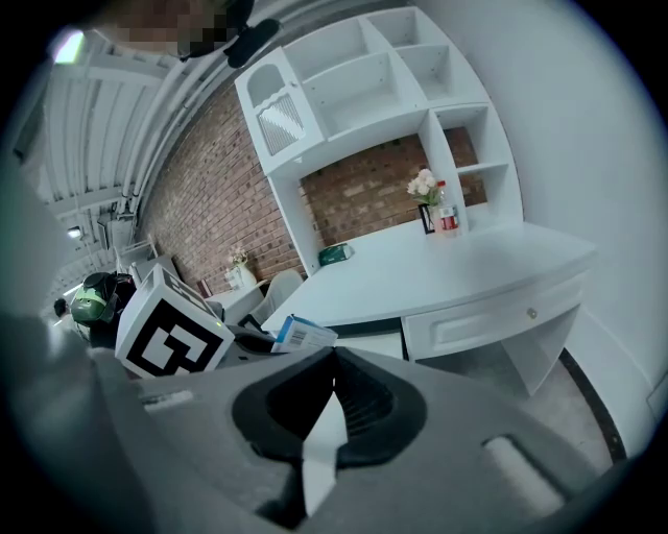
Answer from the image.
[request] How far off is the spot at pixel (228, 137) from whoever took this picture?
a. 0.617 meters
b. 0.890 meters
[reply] b.
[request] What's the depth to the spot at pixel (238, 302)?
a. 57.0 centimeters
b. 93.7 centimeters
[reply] b.
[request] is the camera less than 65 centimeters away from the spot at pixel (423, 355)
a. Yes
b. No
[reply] a.
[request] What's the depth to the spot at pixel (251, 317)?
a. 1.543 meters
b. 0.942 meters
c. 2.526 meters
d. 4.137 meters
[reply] b.
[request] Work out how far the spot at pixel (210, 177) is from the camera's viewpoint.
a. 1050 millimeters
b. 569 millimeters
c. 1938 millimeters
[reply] a.
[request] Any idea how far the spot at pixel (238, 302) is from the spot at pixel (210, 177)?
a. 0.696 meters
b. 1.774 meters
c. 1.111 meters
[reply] c.
